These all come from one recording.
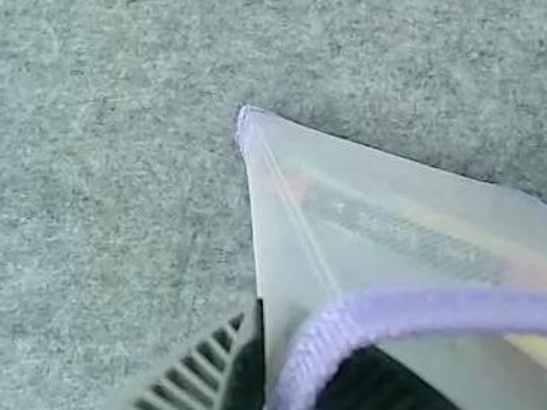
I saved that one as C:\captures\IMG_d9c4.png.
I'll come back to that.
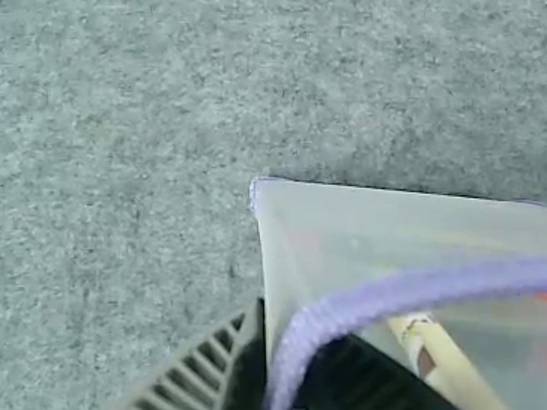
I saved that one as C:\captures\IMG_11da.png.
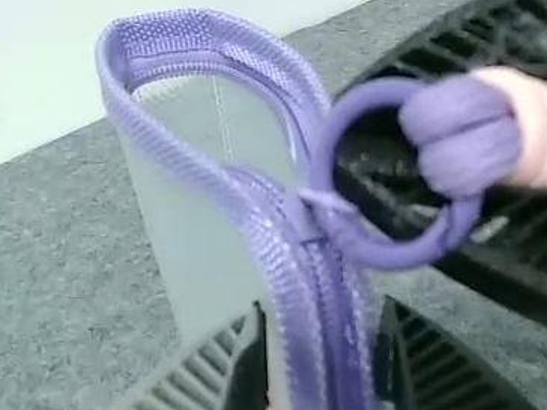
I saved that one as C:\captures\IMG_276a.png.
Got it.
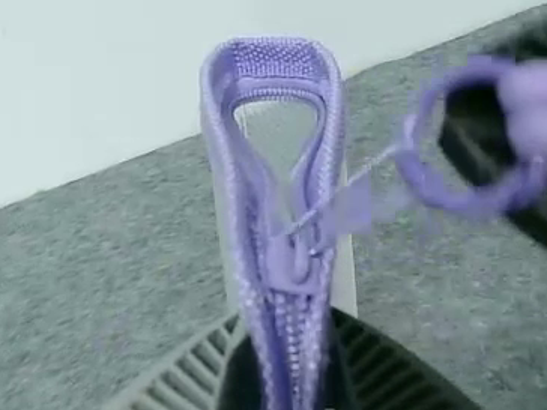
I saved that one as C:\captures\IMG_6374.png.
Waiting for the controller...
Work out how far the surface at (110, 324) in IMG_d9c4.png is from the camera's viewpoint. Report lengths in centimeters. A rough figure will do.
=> 29
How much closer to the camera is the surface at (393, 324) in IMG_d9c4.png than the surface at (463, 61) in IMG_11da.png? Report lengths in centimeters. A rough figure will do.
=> 23
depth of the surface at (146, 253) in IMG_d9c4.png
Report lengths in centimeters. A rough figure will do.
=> 30
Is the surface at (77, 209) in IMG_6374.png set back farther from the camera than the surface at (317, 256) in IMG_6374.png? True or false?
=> true
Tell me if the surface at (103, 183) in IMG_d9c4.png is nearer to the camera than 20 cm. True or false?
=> false
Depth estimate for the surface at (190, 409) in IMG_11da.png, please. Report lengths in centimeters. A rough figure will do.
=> 10
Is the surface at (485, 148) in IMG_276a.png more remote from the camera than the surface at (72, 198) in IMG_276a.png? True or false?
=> false
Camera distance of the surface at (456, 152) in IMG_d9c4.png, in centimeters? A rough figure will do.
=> 31
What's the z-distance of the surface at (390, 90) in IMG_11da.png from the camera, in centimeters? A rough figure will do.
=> 33
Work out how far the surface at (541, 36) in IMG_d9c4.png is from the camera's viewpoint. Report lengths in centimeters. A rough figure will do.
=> 32
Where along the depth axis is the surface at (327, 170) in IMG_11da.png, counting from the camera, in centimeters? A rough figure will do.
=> 31
